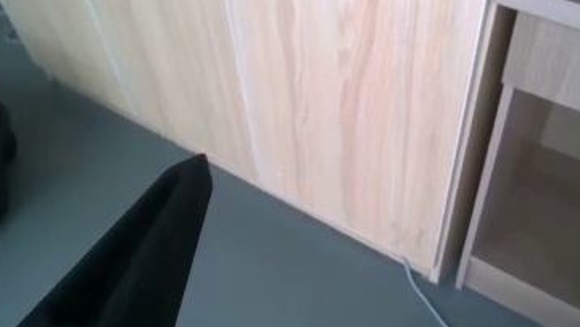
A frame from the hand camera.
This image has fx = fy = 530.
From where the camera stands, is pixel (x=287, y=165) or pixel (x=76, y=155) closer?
pixel (x=287, y=165)
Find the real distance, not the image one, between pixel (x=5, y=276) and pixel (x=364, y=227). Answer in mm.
748 mm
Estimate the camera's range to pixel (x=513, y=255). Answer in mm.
987 mm
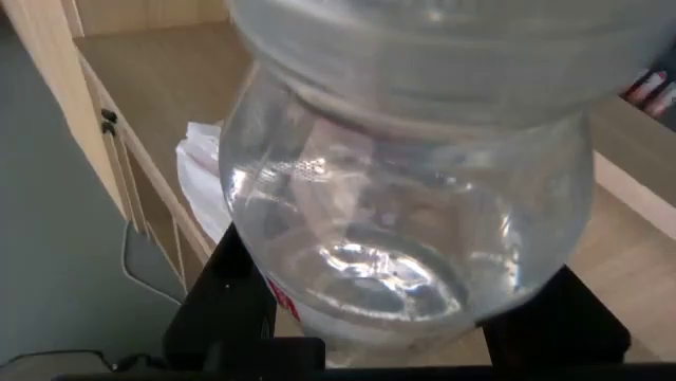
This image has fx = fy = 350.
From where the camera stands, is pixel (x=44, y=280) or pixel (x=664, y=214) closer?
pixel (x=664, y=214)
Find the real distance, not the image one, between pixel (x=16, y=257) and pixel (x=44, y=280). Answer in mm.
116 mm
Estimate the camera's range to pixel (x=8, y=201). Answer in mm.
1061 mm
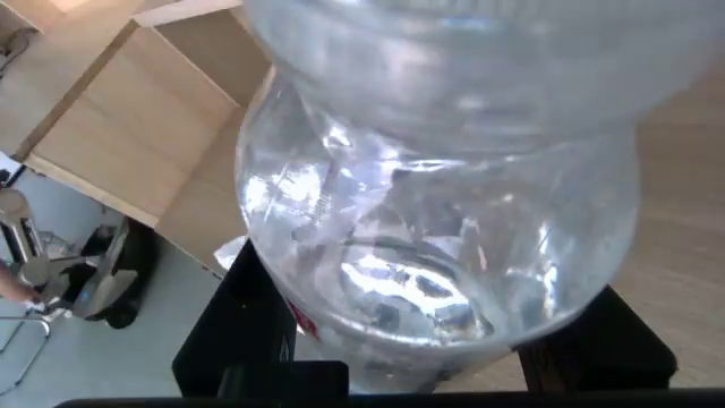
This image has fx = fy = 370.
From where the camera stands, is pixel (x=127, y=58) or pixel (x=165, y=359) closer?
pixel (x=127, y=58)
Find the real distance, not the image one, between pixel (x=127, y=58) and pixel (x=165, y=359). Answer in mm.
1323 mm
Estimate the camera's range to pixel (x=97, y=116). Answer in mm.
652 mm
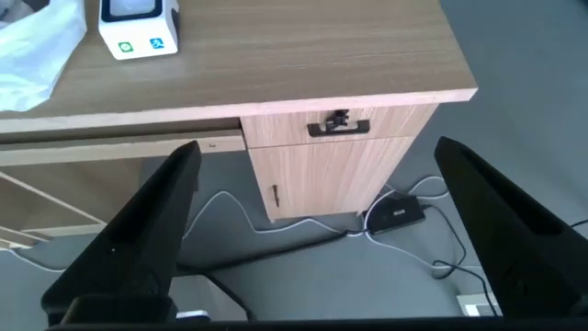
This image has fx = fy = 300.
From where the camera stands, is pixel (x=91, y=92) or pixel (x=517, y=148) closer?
pixel (x=91, y=92)
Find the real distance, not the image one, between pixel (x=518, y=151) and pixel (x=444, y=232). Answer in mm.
504 mm
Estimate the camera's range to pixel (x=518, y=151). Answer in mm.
1214 mm
